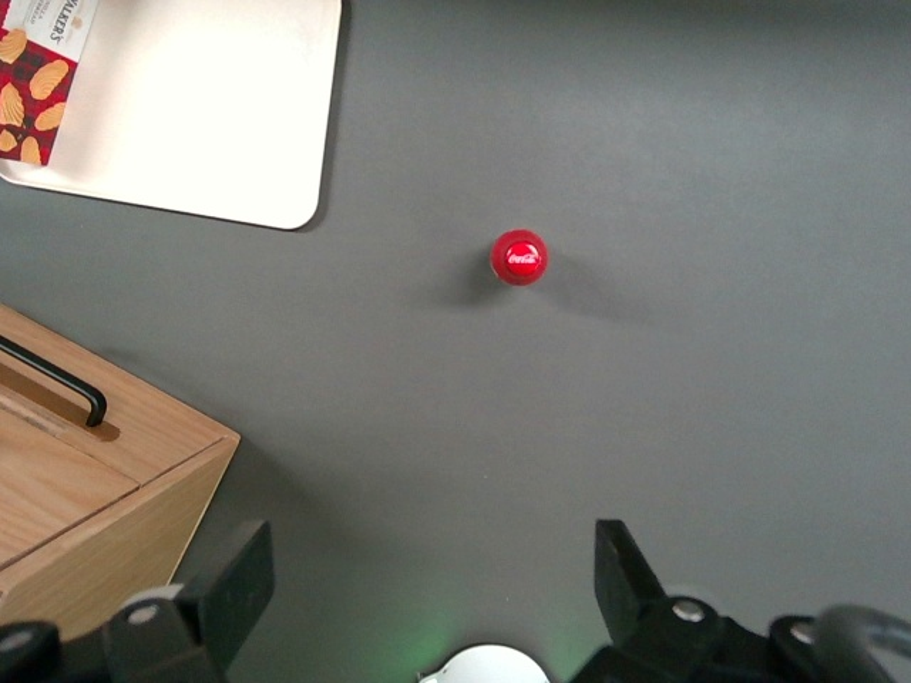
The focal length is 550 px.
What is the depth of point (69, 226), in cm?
60.8
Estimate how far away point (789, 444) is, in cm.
60.3
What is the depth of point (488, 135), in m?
0.573
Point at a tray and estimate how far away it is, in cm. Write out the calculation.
Position in the image: (197, 107)
Opposite edges: (74, 85), (327, 116)
Size in pixels = sqrt((327 - 74)^2 + (116 - 85)^2) = 255 px
Real size ≈ 28.0 cm
Depth = focal length * real size / size in pixels = 550 * 28.0 / 255 = 60.4 cm
